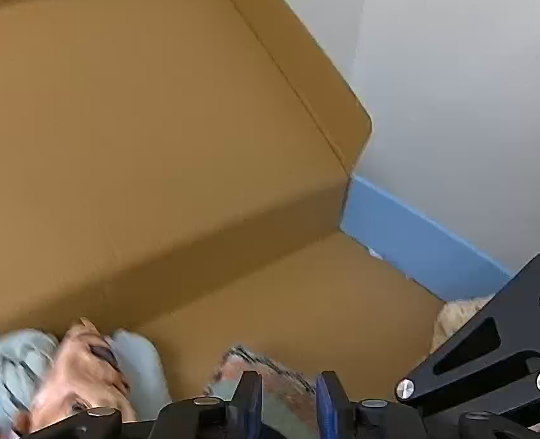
| the point at 243,102 depth value (cm) | 35.9 |
| the point at 177,354 depth (cm) | 27.9 |
| the point at 422,265 distance from viewpoint (cm) | 34.7 |
| est. distance the point at 324,61 to the point at 422,265 (cm) | 17.2 |
| distance camera to the point at 470,383 (cm) | 13.8 |
